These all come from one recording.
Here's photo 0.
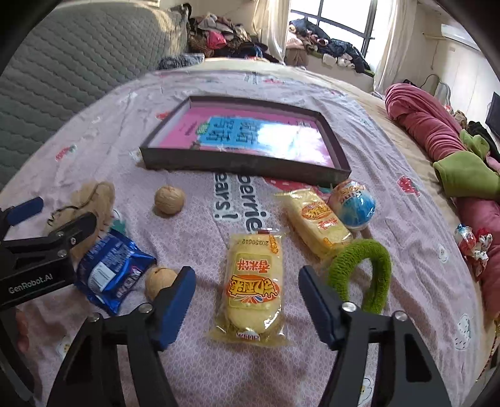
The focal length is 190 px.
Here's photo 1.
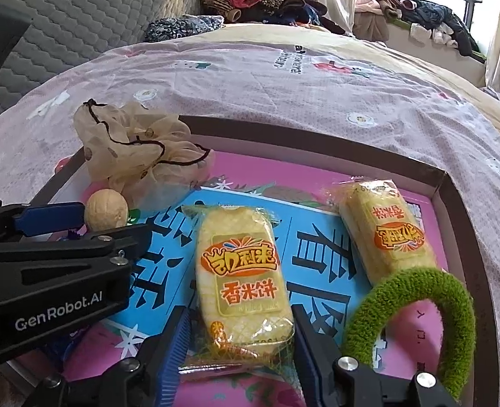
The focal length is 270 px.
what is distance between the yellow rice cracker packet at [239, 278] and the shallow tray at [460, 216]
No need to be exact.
167 millimetres
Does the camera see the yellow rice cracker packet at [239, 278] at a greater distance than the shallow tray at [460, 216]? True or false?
false
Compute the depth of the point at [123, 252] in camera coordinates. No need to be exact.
118 millimetres
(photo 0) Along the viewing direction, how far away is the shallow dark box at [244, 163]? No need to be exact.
240 millimetres
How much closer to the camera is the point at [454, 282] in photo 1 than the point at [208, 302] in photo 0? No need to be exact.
44 millimetres
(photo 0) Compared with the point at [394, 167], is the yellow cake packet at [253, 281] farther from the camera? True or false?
false
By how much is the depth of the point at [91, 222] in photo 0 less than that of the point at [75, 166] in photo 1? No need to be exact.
71 millimetres
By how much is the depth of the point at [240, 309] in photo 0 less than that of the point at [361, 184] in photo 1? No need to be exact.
55 millimetres
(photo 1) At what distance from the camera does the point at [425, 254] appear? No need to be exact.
126 millimetres
